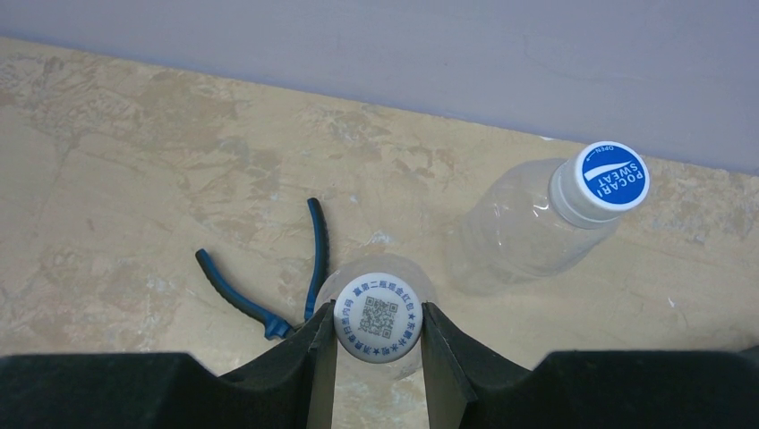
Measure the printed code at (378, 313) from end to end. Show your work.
Real span ≈ 1.1 cm
Edges: (374, 334), (382, 301)
Span in pixels = √((382 − 374)² + (334 − 301)²) = 34 px
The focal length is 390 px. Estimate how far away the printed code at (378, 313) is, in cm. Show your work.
Distance from the camera = focal length × real span / span in pixels = 390 × 1.1 / 34 = 12.6 cm
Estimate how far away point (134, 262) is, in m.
0.353
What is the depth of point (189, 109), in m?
0.409
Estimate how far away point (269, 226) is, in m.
0.364
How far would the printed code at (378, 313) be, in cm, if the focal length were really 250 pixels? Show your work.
Distance from the camera = focal length × real span / span in pixels = 250 × 1.1 / 34 = 8.1 cm
